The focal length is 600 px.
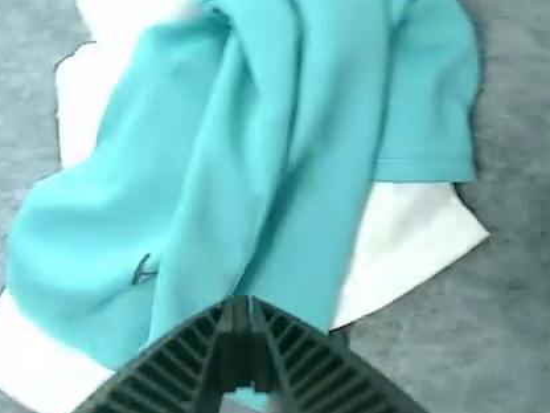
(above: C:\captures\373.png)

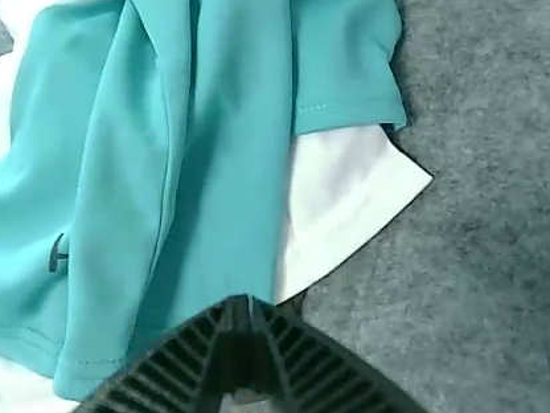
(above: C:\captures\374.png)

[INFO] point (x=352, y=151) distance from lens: 24.8 cm.
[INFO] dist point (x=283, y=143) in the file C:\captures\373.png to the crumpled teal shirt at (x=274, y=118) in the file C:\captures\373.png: 1.0 cm.
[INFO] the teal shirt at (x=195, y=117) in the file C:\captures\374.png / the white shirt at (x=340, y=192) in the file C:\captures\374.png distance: 6.9 cm.
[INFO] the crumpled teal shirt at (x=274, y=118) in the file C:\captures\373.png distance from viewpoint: 22.1 cm.
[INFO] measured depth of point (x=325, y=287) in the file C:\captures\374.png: 25.9 cm.
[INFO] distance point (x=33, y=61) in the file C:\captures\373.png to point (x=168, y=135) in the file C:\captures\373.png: 12.7 cm.
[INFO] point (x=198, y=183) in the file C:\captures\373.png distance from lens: 21.8 cm.
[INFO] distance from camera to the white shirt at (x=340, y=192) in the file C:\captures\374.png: 25.0 cm.
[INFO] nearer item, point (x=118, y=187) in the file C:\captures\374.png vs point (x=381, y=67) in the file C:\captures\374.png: Point (x=118, y=187) in the file C:\captures\374.png.
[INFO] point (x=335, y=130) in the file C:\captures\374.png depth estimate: 24.4 cm.
